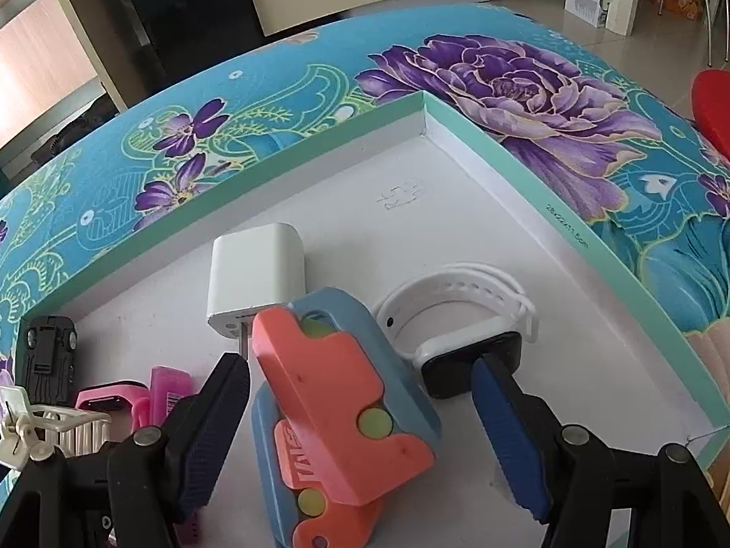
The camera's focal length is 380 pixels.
How broad is the orange-and-blue toy at (x=357, y=409)? Use cm.
4.0 cm
What's the distance from my viewpoint to the orange-and-blue toy at (x=357, y=409)? Use cm.
10.5 cm
